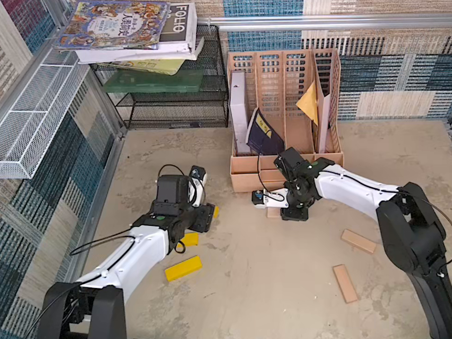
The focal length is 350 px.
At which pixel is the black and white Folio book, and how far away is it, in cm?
(179, 40), 81.7 cm
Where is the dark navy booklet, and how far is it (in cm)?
(261, 136), 107.1 cm
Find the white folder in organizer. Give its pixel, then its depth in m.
(238, 98), 1.002 m
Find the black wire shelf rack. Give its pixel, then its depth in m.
(187, 94), 1.181 m
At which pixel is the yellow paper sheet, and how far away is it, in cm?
(308, 102), 92.3 cm
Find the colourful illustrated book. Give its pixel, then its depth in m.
(100, 28), 0.819 m
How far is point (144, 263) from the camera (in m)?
0.555
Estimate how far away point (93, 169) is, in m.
1.114
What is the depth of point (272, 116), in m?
1.245
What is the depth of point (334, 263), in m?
0.914
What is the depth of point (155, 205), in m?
0.702
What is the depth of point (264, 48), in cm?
104.4
